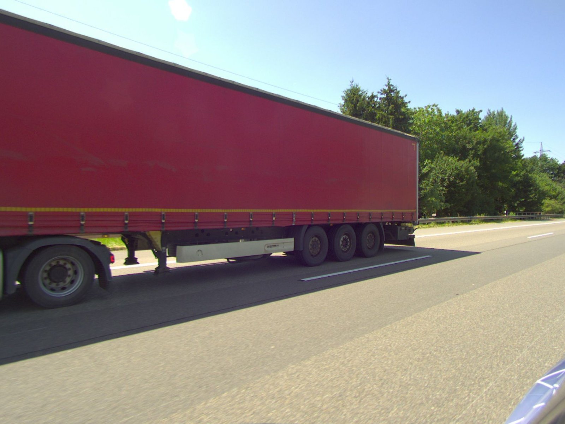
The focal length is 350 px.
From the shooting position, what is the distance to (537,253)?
1197cm

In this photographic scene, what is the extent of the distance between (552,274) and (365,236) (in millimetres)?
4444

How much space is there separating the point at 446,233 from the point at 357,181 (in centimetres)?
1341

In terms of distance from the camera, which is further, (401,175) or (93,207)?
(401,175)

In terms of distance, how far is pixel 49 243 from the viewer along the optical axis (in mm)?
5519

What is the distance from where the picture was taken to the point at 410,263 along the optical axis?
9.53 meters

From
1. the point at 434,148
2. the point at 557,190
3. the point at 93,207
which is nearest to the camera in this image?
the point at 93,207

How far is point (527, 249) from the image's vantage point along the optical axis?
1306cm

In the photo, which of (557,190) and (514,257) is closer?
(514,257)

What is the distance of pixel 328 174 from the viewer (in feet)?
30.5

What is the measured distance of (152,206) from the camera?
5.94 meters

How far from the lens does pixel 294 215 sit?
333 inches

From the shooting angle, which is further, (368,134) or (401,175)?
(401,175)

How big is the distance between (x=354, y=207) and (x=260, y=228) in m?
3.15

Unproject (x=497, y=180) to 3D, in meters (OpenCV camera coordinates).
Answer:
(30.63, -4.36, 51.53)

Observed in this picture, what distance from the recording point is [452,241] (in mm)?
15983

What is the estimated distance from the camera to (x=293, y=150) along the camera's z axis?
8.41 m

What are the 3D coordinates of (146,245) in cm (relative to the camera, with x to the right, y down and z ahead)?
(-312, 74, 793)

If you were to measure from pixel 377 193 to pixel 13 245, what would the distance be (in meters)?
9.19

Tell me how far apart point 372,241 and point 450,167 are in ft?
112

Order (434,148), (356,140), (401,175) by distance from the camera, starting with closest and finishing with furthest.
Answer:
(356,140)
(401,175)
(434,148)

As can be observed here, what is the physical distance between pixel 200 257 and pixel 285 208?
236 centimetres

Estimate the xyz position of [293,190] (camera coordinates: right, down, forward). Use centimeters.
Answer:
(25, -49, 844)
